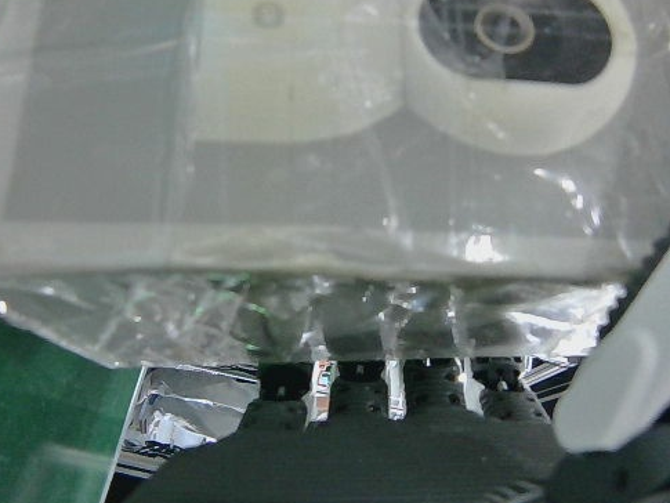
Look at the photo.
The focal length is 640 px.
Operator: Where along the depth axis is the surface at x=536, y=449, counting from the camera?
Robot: 4.0 inches.
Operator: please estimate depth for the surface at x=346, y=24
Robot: 3.3 inches.
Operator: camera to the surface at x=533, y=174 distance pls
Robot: 3.3 inches.
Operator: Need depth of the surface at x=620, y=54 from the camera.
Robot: 3.4 inches.
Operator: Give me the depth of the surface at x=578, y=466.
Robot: 3.2 inches.
